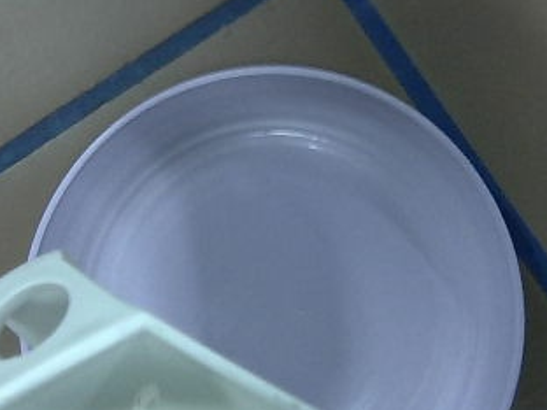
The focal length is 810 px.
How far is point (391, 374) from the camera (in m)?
0.334
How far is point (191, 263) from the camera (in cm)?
34.1
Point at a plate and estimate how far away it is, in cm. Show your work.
Location: (284, 211)
Endpoints: (126, 115), (514, 384)
Size in pixels = sqrt((514 - 126)**2 + (384 - 115)**2) = 472 px
Physical size ~ 18.7 cm
Depth = focal length * physical size / size in pixels = 810 * 18.7 / 472 = 32.1 cm
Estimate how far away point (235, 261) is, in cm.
34.2
